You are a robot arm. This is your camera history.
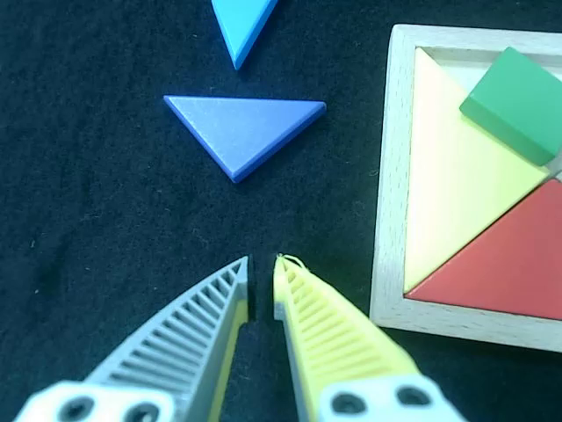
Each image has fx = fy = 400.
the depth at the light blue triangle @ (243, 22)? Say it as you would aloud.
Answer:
Seventeen centimetres
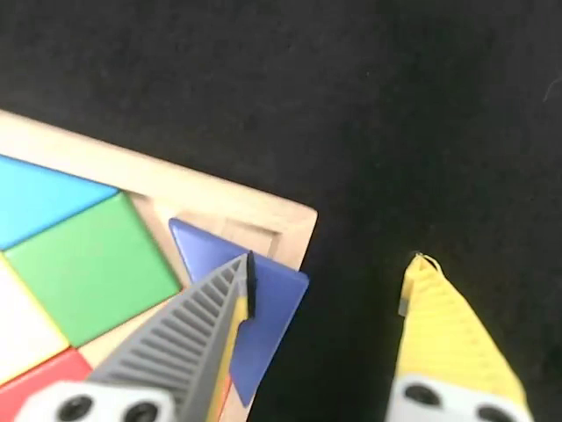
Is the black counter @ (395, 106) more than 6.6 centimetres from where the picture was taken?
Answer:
Yes
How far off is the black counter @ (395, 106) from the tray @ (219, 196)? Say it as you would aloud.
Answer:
Seven centimetres
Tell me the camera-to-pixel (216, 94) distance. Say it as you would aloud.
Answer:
Twelve centimetres
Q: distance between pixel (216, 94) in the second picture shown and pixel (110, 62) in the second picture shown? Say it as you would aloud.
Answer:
Three centimetres
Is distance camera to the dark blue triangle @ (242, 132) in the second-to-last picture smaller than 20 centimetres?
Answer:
Yes
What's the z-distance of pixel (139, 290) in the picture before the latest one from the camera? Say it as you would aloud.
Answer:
Fifteen centimetres
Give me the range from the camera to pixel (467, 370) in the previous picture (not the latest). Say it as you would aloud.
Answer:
Fourteen centimetres
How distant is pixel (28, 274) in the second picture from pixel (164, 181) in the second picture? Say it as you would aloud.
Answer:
Five centimetres
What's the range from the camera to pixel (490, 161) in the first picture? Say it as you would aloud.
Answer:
Fifteen centimetres
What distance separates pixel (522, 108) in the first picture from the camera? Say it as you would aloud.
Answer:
Fourteen centimetres
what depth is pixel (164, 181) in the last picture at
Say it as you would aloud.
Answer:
Twelve centimetres
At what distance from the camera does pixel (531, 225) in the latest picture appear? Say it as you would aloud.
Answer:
Sixteen centimetres
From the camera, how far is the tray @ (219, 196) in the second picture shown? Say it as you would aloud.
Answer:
Twelve centimetres
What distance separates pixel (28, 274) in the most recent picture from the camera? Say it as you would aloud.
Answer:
Eleven centimetres
